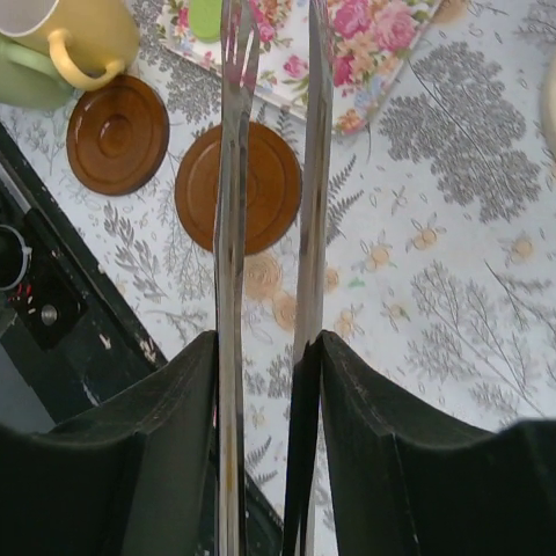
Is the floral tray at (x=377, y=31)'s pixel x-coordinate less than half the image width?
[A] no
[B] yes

A

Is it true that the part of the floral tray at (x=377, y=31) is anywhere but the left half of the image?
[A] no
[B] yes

B

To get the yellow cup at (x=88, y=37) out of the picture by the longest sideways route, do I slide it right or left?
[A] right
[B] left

A

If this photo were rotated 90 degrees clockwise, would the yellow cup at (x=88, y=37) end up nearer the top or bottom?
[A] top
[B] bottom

A

